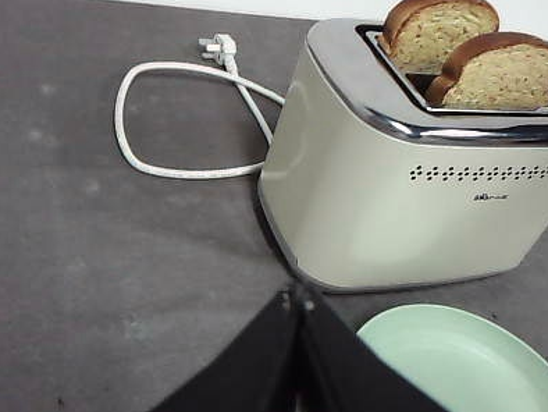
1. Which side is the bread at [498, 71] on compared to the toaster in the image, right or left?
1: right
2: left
1
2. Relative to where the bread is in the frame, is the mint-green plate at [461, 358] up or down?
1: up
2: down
2
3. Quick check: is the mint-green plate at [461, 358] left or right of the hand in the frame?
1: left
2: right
2
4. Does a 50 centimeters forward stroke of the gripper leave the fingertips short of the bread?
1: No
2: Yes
1
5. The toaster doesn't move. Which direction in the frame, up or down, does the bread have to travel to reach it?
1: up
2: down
2
